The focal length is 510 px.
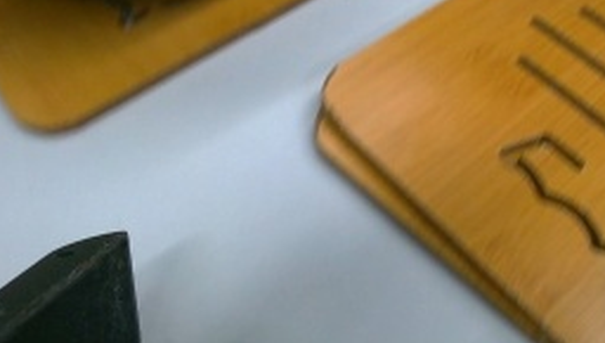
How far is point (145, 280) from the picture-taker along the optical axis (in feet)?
0.396

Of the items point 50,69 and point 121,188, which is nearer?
point 121,188

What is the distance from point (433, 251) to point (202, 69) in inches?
3.33

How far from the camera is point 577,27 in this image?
0.478 feet

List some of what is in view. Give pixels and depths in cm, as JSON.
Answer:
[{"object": "bamboo coaster", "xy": [596, 109], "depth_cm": 12.9}]

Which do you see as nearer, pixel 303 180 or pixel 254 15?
pixel 303 180

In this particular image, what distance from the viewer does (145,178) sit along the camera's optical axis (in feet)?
0.443

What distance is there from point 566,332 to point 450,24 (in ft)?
0.294

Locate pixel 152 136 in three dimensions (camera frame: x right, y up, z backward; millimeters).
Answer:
(-40, 9, -142)

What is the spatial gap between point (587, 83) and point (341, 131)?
0.067m

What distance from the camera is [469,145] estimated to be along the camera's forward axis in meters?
0.125

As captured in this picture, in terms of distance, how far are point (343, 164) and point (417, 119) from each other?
22mm

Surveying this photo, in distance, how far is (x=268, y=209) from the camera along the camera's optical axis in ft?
0.419

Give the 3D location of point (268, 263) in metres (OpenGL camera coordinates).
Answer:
(-0.008, -0.022, -0.120)

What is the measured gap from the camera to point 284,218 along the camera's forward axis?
0.126 metres

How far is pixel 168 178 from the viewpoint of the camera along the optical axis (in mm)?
135

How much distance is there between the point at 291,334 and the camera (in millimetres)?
111

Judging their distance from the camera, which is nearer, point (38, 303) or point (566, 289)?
point (38, 303)
